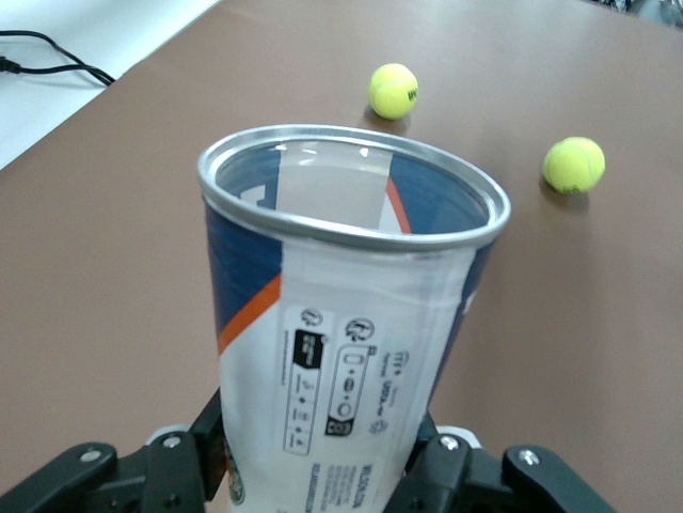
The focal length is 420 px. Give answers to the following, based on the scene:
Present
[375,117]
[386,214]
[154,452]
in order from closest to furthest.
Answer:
[154,452], [386,214], [375,117]

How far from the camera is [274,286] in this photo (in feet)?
0.284

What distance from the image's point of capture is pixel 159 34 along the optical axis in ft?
2.046

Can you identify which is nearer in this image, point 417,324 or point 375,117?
point 417,324

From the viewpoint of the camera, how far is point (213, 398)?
0.467 feet

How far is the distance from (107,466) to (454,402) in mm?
304

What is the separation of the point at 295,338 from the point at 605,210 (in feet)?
1.882

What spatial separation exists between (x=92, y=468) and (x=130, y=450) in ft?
0.777

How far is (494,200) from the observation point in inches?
4.22

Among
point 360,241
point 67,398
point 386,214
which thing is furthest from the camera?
point 67,398

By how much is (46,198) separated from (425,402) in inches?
17.96

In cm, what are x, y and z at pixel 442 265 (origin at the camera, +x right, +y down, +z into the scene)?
(2.0, 0.1, 8.6)

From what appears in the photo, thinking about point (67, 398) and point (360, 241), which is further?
point (67, 398)

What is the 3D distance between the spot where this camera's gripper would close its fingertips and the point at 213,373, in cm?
20.3

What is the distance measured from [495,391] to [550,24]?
82.8 cm

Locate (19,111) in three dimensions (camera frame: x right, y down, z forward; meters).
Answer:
(-0.387, -0.178, 0.489)

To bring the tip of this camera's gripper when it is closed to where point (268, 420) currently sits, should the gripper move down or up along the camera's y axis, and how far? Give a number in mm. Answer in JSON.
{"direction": "up", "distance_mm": 22}

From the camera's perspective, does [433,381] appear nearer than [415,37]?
Yes

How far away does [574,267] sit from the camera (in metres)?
0.469

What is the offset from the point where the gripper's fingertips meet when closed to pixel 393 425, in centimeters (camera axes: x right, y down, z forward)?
(2.3, -2.0, -5.7)

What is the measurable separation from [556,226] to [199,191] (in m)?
0.423

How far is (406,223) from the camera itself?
0.450 feet

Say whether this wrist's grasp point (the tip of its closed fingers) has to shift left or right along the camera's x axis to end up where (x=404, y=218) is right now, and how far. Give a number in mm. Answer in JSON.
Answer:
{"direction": "right", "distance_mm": 30}

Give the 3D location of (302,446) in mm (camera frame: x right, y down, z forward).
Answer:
(-11, 47, 105)

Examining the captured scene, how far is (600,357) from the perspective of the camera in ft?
1.327

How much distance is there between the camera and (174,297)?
0.374m

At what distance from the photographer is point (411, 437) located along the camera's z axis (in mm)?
116
